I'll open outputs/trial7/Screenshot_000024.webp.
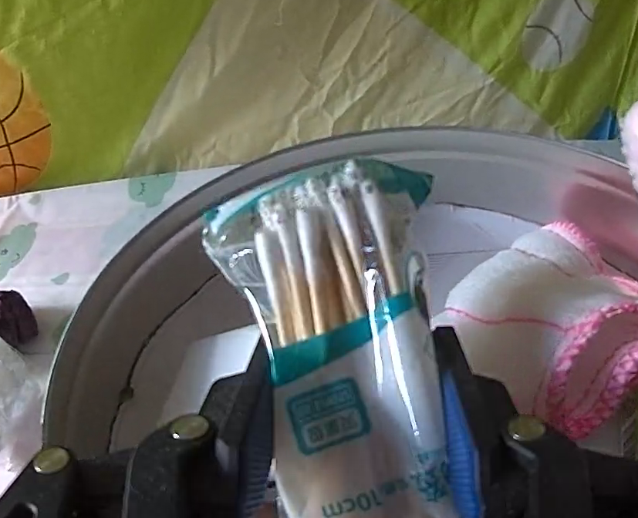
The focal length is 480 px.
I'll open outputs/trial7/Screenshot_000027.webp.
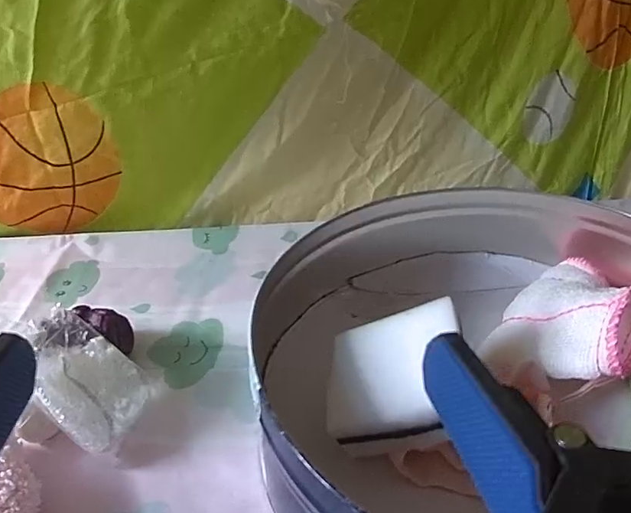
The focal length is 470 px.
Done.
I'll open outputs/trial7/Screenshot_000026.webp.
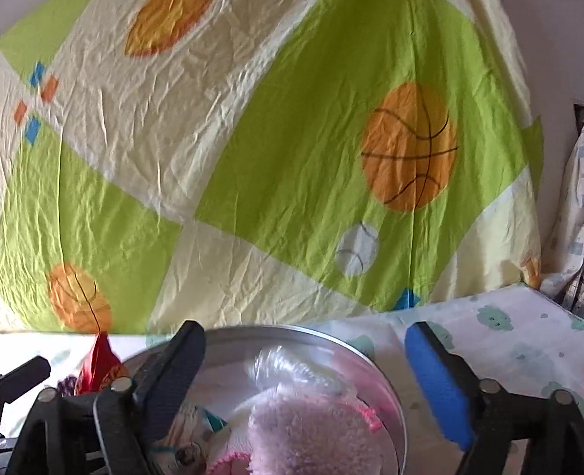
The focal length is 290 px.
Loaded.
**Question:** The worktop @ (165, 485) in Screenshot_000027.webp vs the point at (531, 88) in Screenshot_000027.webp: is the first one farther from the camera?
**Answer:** No

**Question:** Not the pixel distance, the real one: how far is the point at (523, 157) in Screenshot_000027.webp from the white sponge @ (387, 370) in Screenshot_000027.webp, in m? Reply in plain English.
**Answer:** roughly 0.312m

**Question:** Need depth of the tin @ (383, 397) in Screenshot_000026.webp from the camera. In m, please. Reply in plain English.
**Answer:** 0.170m or so.

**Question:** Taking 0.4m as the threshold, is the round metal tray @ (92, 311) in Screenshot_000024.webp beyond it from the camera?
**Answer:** No

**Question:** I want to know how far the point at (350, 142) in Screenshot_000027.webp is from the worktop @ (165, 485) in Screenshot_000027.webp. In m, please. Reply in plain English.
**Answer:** 0.300m

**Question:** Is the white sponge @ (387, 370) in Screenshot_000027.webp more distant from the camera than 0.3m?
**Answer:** No

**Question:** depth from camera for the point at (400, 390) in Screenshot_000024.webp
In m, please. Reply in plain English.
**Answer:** 0.100m.

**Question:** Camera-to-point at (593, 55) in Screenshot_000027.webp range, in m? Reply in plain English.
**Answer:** The point at (593, 55) in Screenshot_000027.webp sits about 0.361m away.

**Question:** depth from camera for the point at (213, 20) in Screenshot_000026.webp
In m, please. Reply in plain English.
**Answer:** I'd estimate 0.283m.

